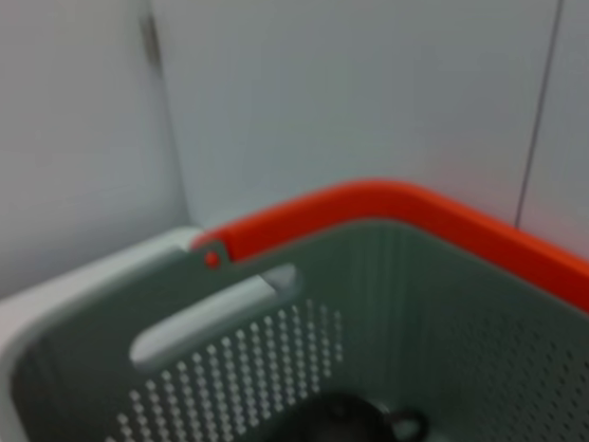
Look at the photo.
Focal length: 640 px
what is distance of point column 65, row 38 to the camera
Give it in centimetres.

59.0

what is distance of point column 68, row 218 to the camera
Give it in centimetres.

68.5

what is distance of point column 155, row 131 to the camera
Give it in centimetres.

67.5

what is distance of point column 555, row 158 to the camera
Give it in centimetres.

31.9

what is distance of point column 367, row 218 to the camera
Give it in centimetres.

39.9

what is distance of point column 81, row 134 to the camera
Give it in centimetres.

64.3

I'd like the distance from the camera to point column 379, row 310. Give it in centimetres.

43.7

